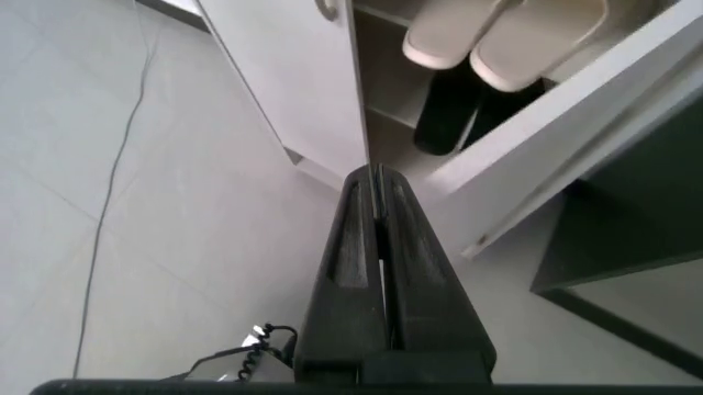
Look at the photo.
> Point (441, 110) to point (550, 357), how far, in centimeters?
67.1 cm
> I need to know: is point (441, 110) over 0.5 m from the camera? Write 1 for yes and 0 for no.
1
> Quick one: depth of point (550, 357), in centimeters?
86.1 cm
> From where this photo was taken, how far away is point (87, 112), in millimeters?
1306 mm
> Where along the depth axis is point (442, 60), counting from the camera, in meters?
0.417 m
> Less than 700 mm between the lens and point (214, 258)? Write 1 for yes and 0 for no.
0
